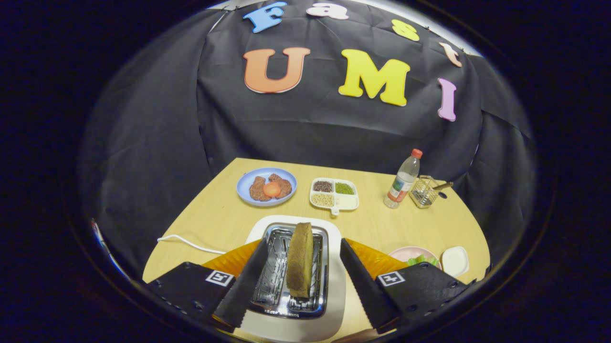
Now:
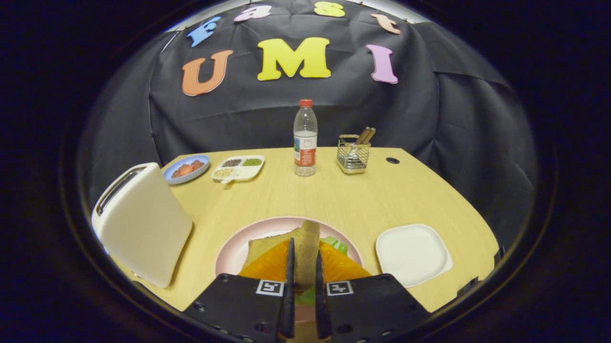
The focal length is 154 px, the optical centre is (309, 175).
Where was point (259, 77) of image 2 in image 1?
[341, 90]
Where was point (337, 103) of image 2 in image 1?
[405, 132]
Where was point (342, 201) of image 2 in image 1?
[422, 231]
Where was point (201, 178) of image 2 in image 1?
[293, 202]
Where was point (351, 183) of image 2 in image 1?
[423, 216]
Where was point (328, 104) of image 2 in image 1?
[399, 133]
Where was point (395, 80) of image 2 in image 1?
[454, 118]
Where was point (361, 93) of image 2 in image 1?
[426, 127]
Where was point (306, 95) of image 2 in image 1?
[381, 120]
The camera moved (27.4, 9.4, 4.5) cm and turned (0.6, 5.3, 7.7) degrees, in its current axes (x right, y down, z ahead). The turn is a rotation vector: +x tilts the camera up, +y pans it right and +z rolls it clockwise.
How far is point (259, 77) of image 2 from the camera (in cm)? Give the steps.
Match in image 1: (341, 90)
Lens distortion: too large to triangulate
Estimated depth ≈ 56.6 cm
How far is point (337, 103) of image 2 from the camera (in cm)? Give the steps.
Match in image 1: (405, 132)
Lens distortion: too large to triangulate
Estimated depth ≈ 67.8 cm
